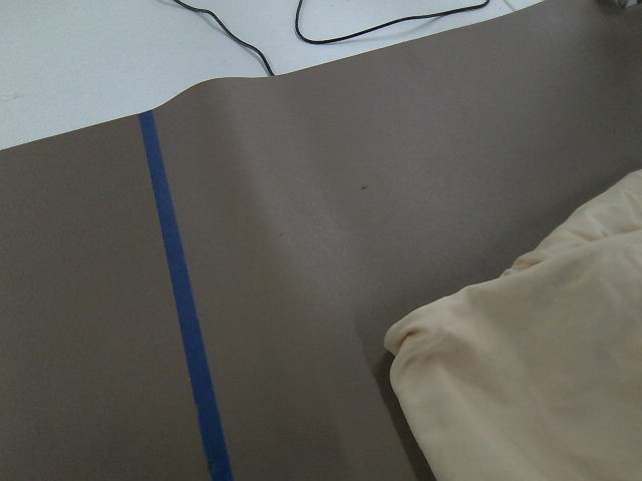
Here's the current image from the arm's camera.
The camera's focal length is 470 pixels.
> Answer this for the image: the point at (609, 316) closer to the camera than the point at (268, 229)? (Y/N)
Y
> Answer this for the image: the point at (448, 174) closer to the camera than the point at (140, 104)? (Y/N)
Y
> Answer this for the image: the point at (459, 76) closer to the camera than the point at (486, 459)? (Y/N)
N
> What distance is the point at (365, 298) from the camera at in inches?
9.9 inches
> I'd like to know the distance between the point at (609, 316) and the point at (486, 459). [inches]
3.3 inches
